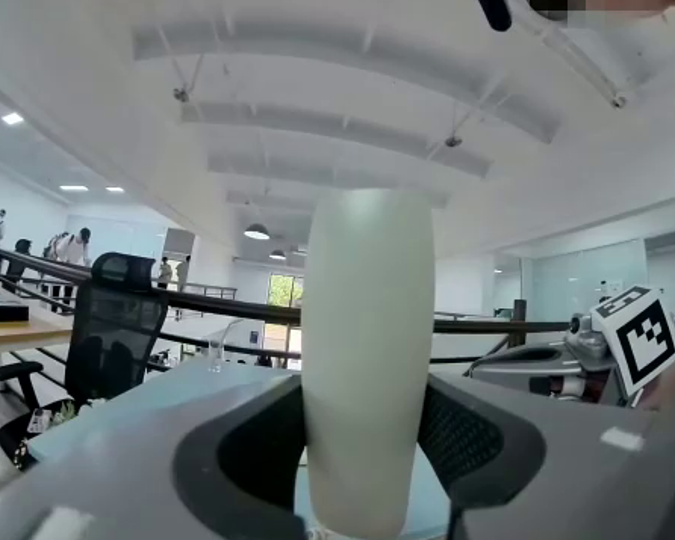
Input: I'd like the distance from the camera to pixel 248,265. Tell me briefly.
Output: Looks like 7.36 m.
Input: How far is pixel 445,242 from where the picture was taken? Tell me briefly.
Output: I'd say 5.07 m.
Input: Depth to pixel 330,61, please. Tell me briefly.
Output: Looks like 1.94 m.
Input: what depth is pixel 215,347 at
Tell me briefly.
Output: Close to 0.82 m.
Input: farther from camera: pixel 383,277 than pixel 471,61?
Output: No
